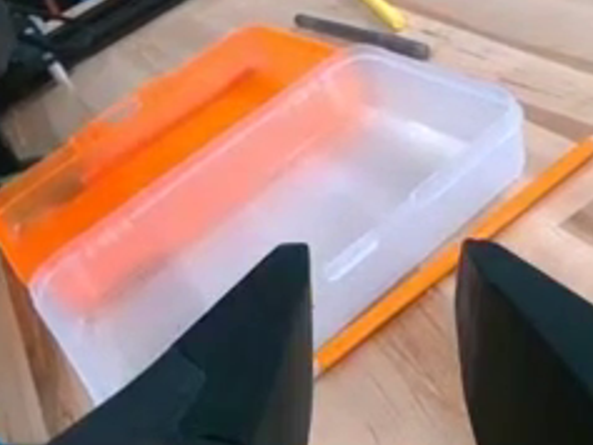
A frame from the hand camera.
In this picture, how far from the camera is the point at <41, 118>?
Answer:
26 inches
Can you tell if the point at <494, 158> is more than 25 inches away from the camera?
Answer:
No
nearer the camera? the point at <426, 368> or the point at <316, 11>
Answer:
The point at <426, 368>
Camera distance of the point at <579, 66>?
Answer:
16 inches
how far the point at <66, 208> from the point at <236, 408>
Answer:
18 inches
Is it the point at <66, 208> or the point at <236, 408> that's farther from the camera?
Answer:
The point at <66, 208>
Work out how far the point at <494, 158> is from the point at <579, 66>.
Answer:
4 inches
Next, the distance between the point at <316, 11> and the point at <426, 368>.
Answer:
15 inches
